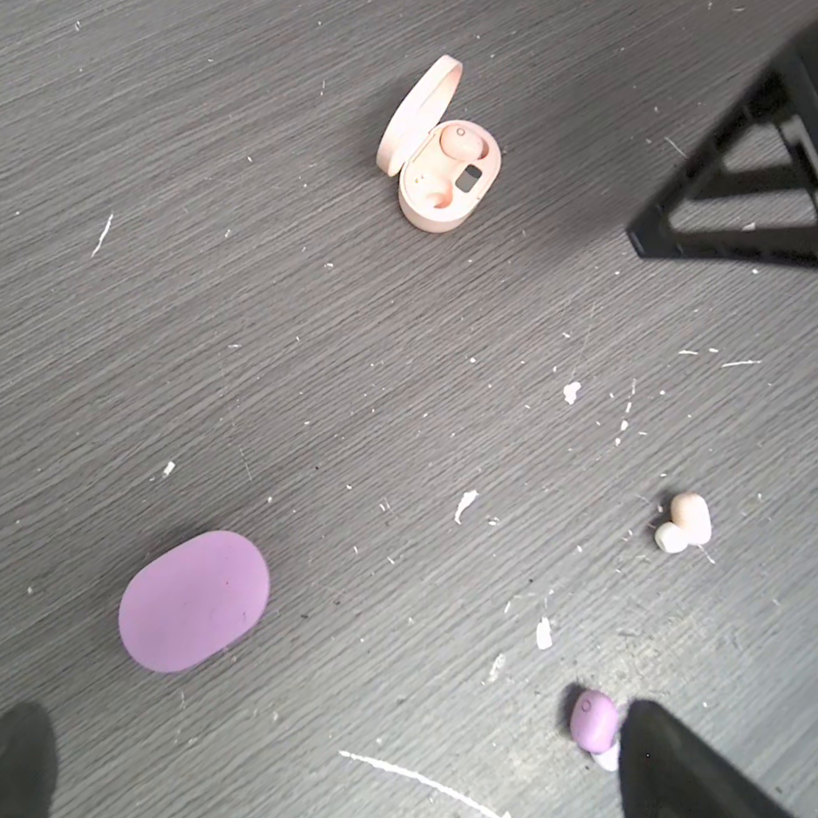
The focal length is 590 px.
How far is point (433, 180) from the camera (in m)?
0.290
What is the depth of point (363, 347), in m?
0.284
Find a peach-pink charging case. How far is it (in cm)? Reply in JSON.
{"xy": [444, 157], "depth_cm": 29.1}
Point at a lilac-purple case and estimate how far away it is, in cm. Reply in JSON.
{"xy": [195, 601], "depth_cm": 22.6}
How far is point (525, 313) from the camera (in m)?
0.294
